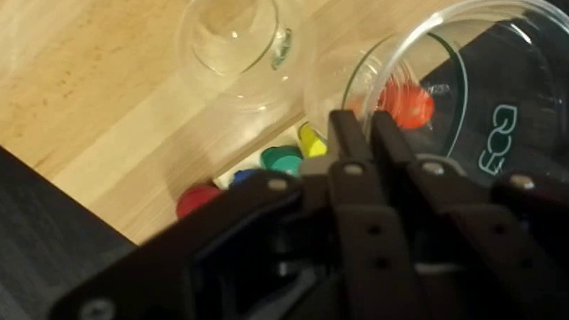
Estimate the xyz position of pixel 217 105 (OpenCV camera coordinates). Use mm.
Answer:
(-62, -50, 471)

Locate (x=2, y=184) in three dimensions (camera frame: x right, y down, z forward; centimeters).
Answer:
(-78.3, 6.8, 142.8)

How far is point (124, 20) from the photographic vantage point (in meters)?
0.415

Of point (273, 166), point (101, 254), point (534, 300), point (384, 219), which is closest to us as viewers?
point (534, 300)

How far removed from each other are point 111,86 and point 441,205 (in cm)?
38.4

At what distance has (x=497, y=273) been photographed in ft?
0.283

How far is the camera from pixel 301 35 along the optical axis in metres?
0.455

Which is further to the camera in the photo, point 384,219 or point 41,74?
point 41,74

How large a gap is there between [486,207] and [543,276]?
2.3cm

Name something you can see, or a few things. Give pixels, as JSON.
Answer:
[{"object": "clear cup", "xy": [516, 85]}]

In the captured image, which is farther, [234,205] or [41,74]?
[41,74]

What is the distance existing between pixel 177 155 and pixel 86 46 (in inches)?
5.10

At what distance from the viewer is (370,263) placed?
0.290 ft

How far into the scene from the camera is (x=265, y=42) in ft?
1.477

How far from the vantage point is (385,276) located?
8.5 cm

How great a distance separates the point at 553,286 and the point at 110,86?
415 millimetres

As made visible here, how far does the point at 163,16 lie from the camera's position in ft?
1.380

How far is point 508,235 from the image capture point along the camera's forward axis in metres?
0.097
